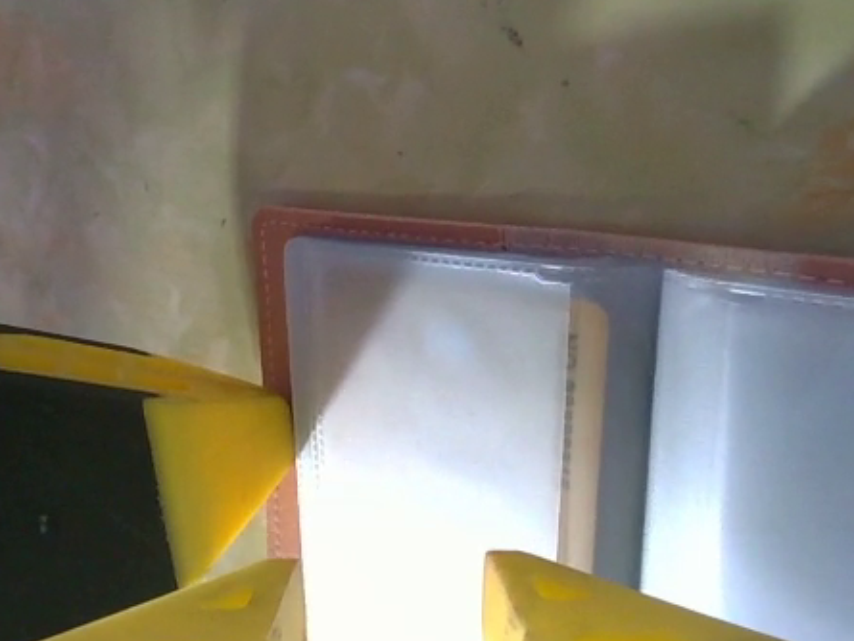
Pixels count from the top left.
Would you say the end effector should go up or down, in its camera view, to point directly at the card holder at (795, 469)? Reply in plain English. That's a move up.
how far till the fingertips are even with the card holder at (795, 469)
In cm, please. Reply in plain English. 0.6 cm or so.
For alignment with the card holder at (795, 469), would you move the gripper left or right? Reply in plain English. Right, as far as I can tell.
